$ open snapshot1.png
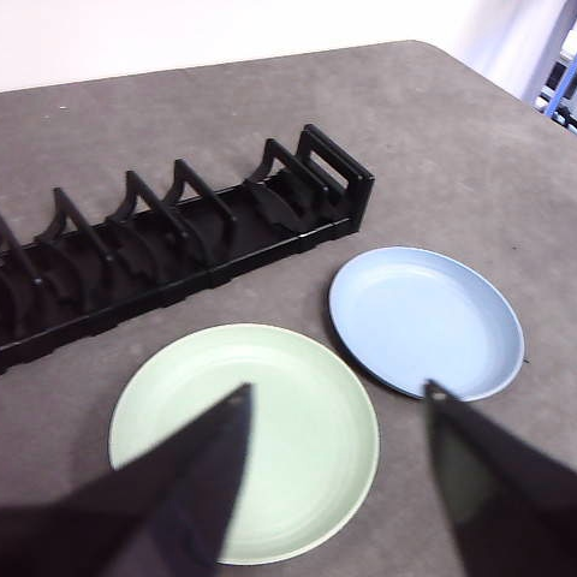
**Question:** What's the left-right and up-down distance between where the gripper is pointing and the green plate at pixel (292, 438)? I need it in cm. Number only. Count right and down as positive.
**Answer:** (-3.7, +19.6)

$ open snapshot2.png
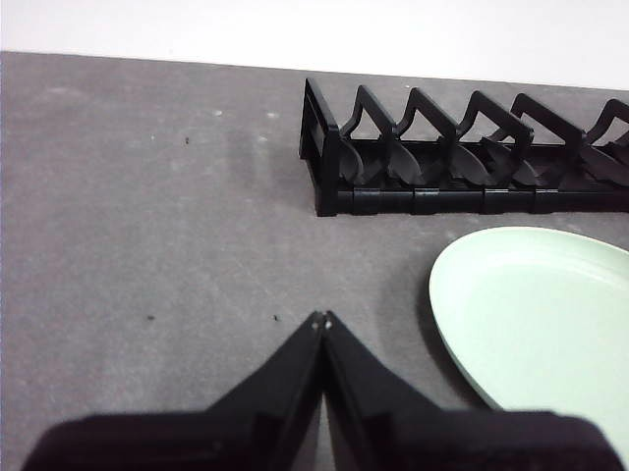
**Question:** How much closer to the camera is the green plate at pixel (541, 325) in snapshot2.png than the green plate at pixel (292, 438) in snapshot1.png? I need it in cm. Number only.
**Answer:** 15.1

